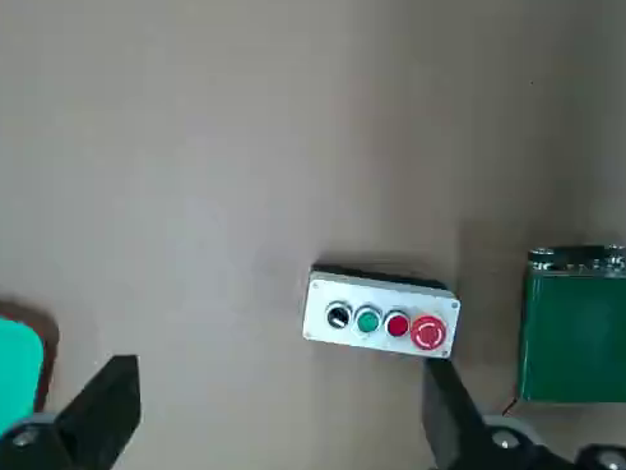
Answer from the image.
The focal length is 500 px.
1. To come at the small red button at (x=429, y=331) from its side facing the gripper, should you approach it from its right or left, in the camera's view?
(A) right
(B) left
(B) left
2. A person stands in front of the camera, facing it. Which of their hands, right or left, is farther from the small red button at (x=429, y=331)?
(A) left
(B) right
(B) right
